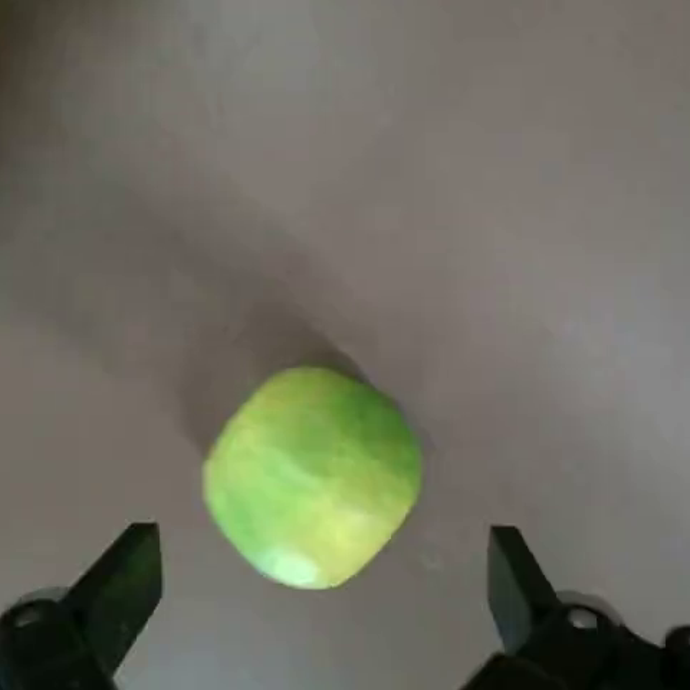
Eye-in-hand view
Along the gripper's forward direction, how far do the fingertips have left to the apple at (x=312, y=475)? 3 cm.
